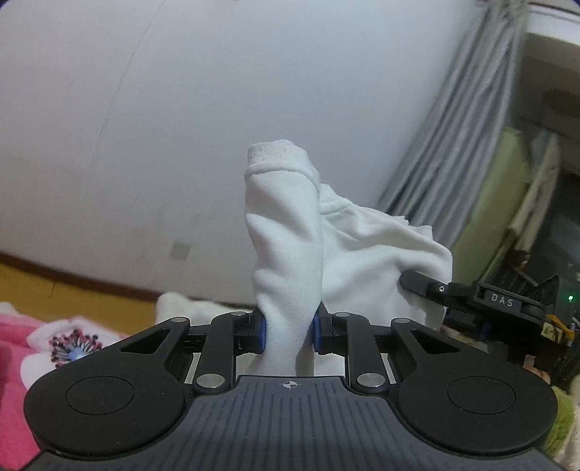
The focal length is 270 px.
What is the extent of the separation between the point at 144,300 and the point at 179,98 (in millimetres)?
884

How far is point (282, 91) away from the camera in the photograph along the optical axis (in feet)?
3.100

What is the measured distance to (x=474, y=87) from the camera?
2.934 ft

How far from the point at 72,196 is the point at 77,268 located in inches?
13.27

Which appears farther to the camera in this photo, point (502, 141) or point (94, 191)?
point (502, 141)

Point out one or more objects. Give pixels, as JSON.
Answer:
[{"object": "pink bed", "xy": [22, 337]}, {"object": "bunched white garment", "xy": [286, 231]}]

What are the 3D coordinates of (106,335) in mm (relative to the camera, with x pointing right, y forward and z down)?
(-332, 388, 171)

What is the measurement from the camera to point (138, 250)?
103.1 cm

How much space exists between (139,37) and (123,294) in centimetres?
105.9

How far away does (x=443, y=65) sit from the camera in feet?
3.386

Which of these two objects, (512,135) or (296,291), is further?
(512,135)

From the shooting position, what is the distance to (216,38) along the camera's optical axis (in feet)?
2.448

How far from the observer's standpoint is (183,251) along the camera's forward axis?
1131 mm

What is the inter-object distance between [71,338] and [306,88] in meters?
1.089

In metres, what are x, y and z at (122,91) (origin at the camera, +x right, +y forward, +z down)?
(-0.579, 0.705, -0.513)

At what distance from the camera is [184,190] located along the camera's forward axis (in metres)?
0.999

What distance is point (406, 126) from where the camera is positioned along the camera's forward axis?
1.199 meters
